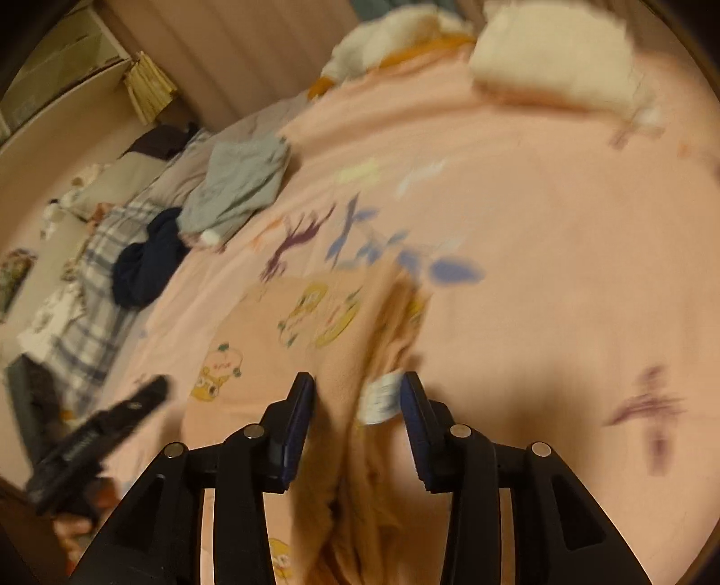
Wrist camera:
the depth at the point at <514, 174>?
A) 8.5 inches
B) 4.0 inches
C) 18.4 inches

A

Compute the depth difference, the point at <153, 151> minus the point at <573, 165>.
A) 13.6 inches
B) 26.8 inches

B

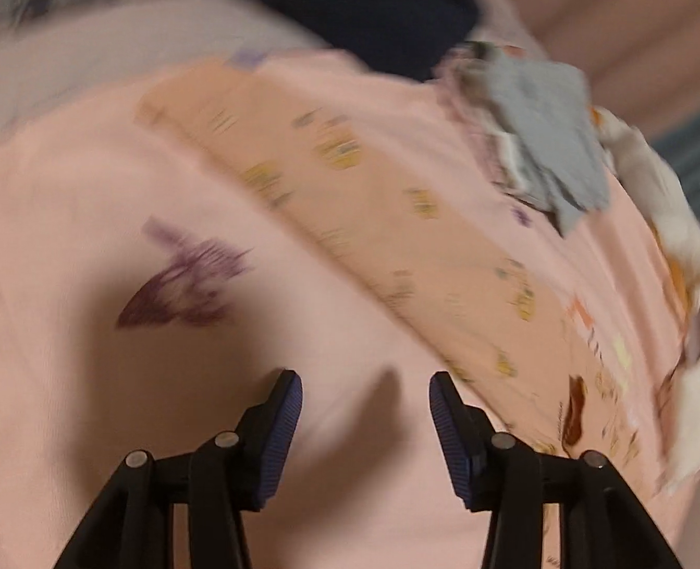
the depth at the point at <208, 371>?
A) 3.7 inches
B) 5.3 inches

A

Compute the depth difference, the point at <428, 161> minus the point at <242, 493>.
A) 5.4 inches
B) 3.2 inches

A

